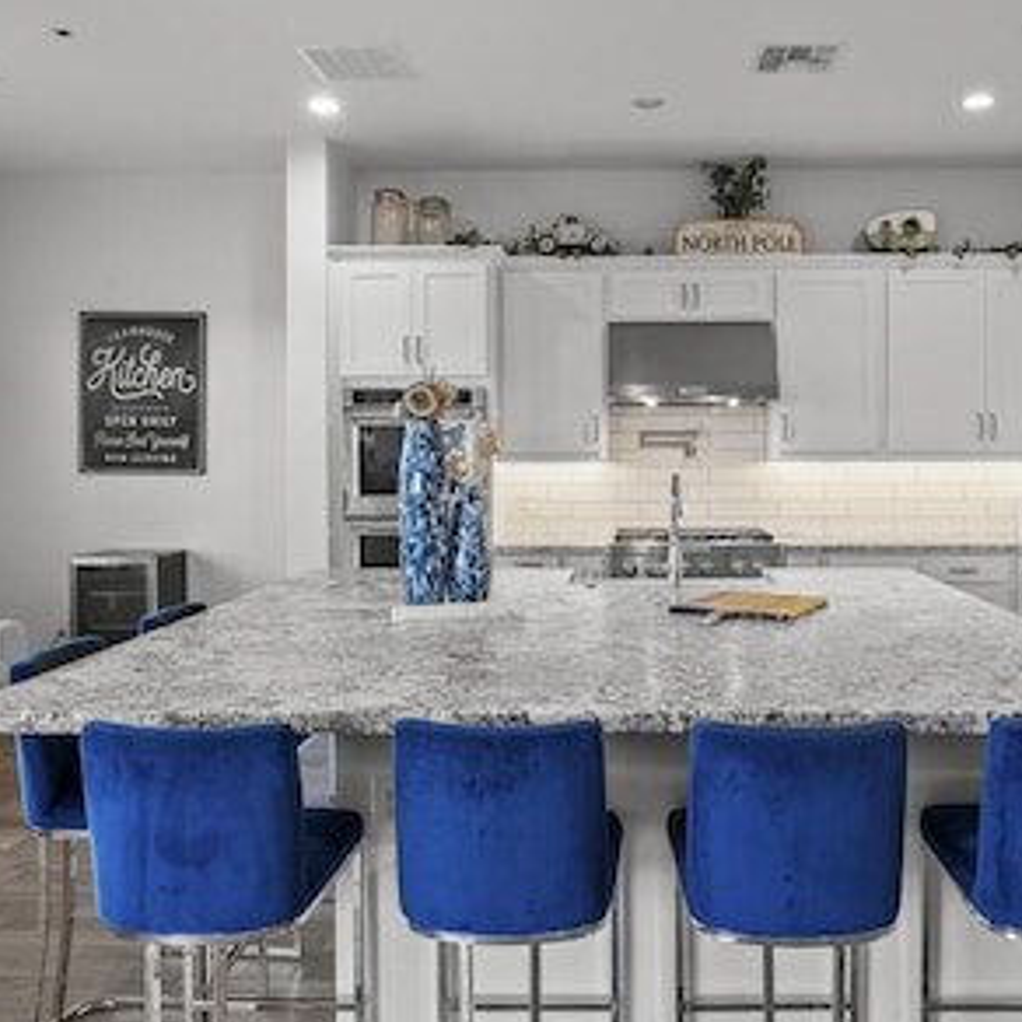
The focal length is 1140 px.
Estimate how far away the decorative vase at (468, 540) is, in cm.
318.0
